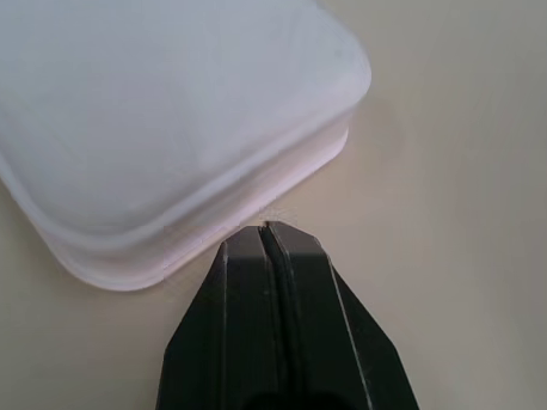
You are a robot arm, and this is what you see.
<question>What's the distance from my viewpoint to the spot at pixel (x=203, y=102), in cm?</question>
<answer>It's roughly 9.1 cm from the lens.</answer>
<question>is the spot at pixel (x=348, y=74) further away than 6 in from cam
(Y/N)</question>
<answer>N</answer>
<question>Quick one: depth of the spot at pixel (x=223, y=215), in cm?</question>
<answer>It's about 9.8 cm away.</answer>
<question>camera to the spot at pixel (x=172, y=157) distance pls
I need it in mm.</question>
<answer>Approximately 84 mm.</answer>
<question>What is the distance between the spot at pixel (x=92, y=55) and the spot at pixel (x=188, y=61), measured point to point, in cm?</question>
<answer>I get 1.9 cm.</answer>
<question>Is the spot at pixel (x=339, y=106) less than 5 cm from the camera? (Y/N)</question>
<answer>N</answer>
